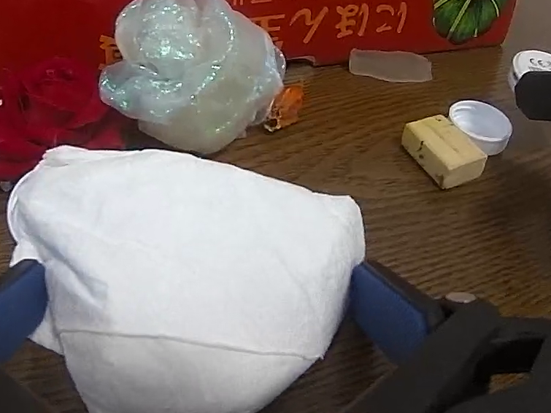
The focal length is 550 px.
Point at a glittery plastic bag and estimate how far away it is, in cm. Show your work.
Pixel: (191, 71)
Edges: (141, 130), (234, 10)
Span in pixels = sqrt((234 - 141)^2 + (130 - 10)^2) = 152 px
Real span: about 5.5 cm
Depth = focal length * real span / span in pixels = 550 * 5.5 / 152 = 19.9 cm
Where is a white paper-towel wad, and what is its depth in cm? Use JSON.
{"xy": [184, 271], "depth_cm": 13.1}
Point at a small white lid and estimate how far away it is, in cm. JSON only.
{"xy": [483, 122], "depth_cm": 21.4}
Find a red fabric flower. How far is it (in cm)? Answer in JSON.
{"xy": [52, 111], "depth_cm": 19.2}
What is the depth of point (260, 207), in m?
0.146
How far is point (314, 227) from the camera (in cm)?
14.4
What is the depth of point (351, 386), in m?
0.131
